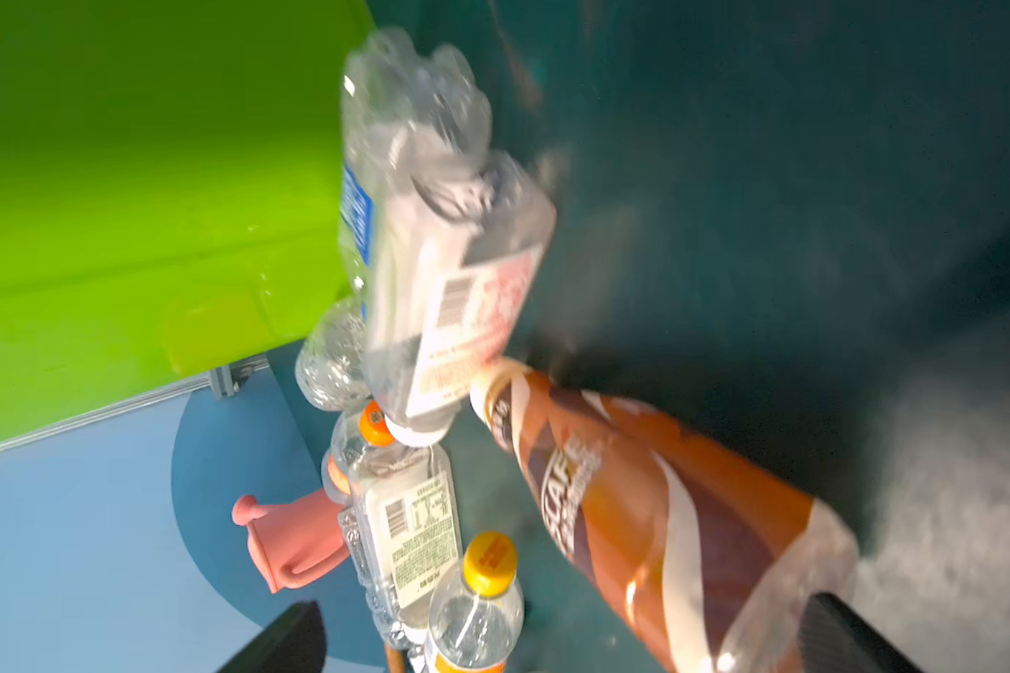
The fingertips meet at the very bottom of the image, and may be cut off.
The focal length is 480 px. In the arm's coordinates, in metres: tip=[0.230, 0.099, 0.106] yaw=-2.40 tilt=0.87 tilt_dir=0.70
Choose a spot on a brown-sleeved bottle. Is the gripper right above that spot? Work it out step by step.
Brown-sleeved bottle: pixel (660, 542)
Spot straight below the gripper: (699, 493)
Error right in the picture ≈ -0.002 m
Error up in the picture ≈ -0.009 m
Picture right, in the arm's axes = (cos(yaw), sin(yaw)) = (cos(-2.40), sin(-2.40)) = (-0.737, -0.675)
Picture up, in the arm's axes = (-sin(yaw), cos(yaw)) = (0.675, -0.737)
Move = error right × picture right + error up × picture up = -0.002 × (-0.737, -0.675) + (-0.009) × (0.675, -0.737) = (-0.005, 0.008) m
Goal = tip + move = (0.230, 0.099) + (-0.005, 0.008) = (0.225, 0.107) m
Length of the move = √((-0.005)² + 0.008²) = 0.009 m
Lined up (within 0.02 m)? 0.009 < 0.02, so yes
